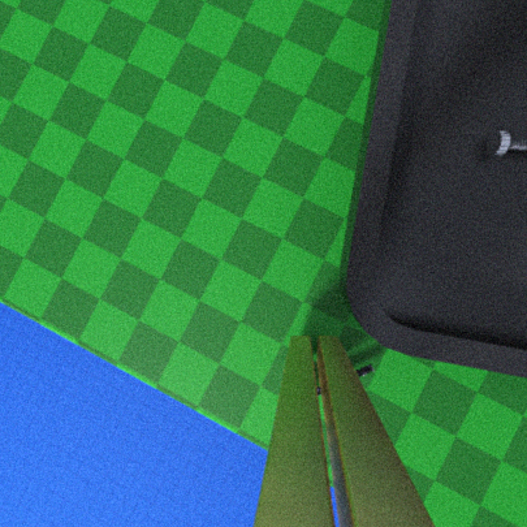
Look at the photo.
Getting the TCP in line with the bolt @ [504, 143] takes 2.1 inches to the right and 2.4 inches up.
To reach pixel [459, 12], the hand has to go right.
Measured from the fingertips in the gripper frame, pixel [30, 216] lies 3.8 inches to the left, 1.4 inches up and 0.9 inches forward.
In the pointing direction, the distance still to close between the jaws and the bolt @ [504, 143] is 0.6 inches.
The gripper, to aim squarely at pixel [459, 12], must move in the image up.
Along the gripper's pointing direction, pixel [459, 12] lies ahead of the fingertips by 1.5 inches.
